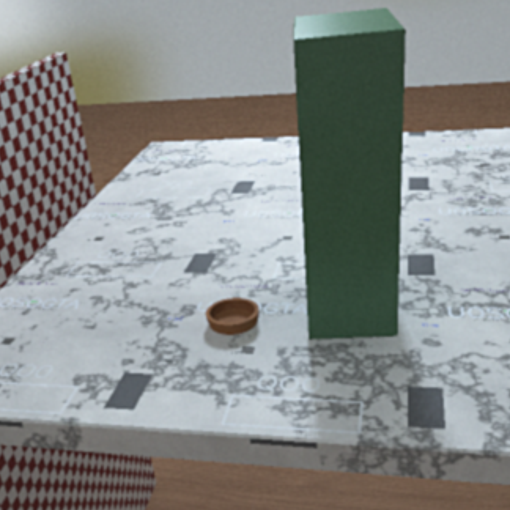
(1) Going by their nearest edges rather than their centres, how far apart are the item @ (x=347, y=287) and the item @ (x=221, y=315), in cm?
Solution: approximately 4.4 cm
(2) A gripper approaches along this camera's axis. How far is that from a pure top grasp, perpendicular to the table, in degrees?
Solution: approximately 65 deg
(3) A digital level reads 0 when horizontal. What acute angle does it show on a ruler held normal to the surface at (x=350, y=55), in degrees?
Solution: approximately 0 deg
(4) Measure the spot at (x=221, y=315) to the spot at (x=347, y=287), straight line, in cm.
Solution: approximately 13.3 cm
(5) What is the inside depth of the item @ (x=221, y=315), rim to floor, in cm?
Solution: approximately 0.9 cm
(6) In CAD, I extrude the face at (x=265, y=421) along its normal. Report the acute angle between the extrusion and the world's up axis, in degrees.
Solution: approximately 0 deg
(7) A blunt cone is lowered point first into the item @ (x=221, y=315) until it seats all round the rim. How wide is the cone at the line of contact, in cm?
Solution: approximately 4.3 cm
